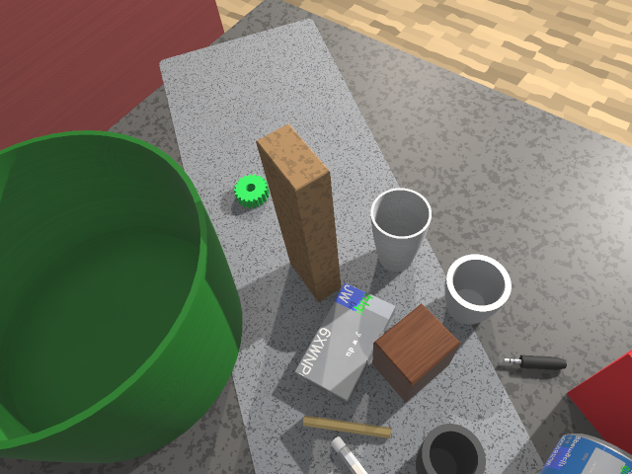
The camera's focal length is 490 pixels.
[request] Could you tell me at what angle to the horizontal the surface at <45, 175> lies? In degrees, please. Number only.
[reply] 88
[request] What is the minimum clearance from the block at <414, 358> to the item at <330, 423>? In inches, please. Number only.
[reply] 1
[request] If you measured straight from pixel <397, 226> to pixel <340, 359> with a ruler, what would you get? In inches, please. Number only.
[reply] 5
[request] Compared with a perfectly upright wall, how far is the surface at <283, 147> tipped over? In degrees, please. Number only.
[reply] 90
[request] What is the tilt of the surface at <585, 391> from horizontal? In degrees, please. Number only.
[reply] 90
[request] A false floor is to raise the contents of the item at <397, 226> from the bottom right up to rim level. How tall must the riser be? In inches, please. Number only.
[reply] 3
